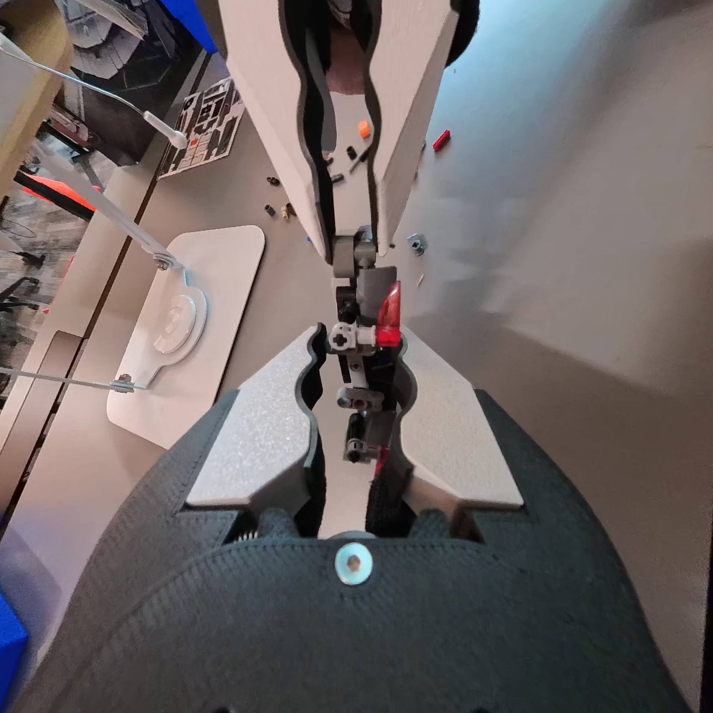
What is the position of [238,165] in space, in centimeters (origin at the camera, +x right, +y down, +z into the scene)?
(-13.8, -22.3, 35.0)

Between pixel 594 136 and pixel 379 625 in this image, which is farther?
pixel 594 136

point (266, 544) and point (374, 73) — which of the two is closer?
point (266, 544)

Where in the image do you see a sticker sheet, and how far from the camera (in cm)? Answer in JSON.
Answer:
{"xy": [204, 127], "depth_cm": 41.7}

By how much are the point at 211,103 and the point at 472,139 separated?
0.41 m

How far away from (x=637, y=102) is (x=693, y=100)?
2.4 centimetres

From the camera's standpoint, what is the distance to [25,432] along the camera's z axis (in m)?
0.41

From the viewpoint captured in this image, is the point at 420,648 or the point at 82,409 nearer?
the point at 420,648

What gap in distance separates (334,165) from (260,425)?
0.28m

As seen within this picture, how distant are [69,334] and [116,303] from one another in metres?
0.11

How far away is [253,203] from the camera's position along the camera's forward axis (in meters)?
0.32

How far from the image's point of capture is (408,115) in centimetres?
8.6

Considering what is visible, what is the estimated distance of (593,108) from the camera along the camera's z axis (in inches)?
7.26

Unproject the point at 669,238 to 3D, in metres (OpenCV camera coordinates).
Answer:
(0.157, -0.059, 0.150)

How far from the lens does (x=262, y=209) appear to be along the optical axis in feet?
1.01

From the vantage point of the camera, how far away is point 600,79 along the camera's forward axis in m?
0.19

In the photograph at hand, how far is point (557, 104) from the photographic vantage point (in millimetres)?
195

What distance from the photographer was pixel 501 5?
0.24m
